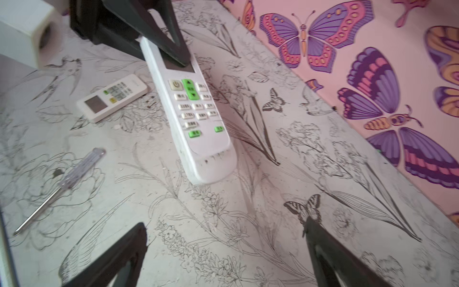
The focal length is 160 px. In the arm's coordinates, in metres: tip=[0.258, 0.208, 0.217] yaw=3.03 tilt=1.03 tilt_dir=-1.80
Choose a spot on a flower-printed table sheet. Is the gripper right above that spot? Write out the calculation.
Flower-printed table sheet: pixel (225, 229)
Spot straight below the gripper: (200, 241)
Offset right in the picture: about 0.042 m
Offset up in the picture: about 0.017 m
Picture right, in the arm's axes = (cos(yaw), sin(yaw)) = (cos(3.03), sin(3.03)) = (-0.994, 0.111)
Picture up, in the arm's axes = (-sin(yaw), cos(yaw)) = (-0.111, -0.994)
Move = offset right * picture right + offset up * picture up = 0.042 * (-0.994, 0.111) + 0.017 * (-0.111, -0.994) = (-0.044, -0.012) m
Goal = tip + move = (0.258, 0.208) + (-0.044, -0.012) = (0.214, 0.196) m
Length of the move = sqrt((-0.044)^2 + (-0.012)^2) = 0.046 m
Lined up (within 0.02 m)? 0.046 >= 0.02, so no
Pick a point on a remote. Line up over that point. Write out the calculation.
Remote: pixel (104, 102)
Spot straight below the gripper: (200, 241)
Offset right in the picture: about -0.214 m
Offset up in the picture: about 0.234 m
Picture right, in the arm's axes = (cos(yaw), sin(yaw)) = (cos(3.03), sin(3.03)) = (-0.994, 0.111)
Picture up, in the arm's axes = (-sin(yaw), cos(yaw)) = (-0.111, -0.994)
Move = offset right * picture right + offset up * picture up = -0.214 * (-0.994, 0.111) + 0.234 * (-0.111, -0.994) = (0.187, -0.256) m
Goal = tip + move = (0.258, 0.208) + (0.187, -0.256) = (0.445, -0.048) m
Length of the move = sqrt(0.187^2 + (-0.256)^2) = 0.317 m
Already lined up (within 0.02 m)? 0.317 >= 0.02, so no
